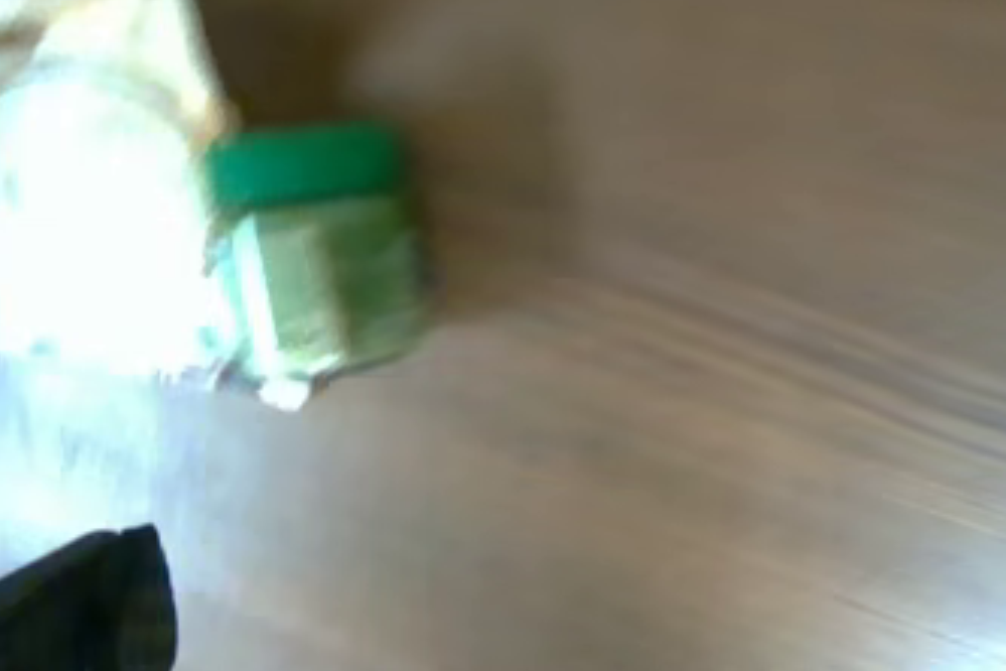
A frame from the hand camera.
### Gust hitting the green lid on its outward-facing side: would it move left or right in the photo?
right

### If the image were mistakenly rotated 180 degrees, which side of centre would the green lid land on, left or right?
right

